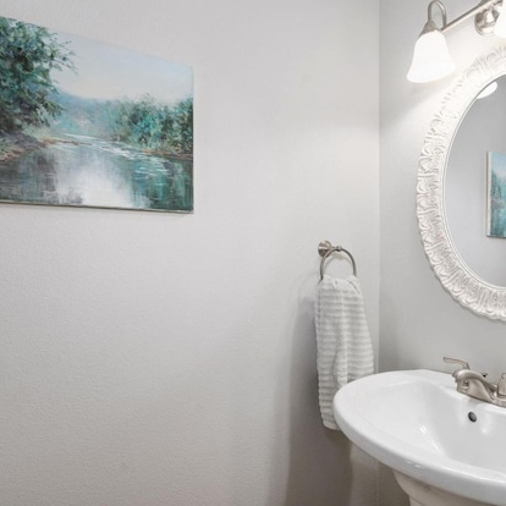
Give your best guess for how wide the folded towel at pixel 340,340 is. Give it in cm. 15.5 centimeters
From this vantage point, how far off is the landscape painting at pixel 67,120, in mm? 1019 millimeters
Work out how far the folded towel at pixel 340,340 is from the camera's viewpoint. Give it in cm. 124.4 centimeters
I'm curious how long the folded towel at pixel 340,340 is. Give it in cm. 42.9 centimeters
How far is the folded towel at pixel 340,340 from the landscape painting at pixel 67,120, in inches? 34.9 inches
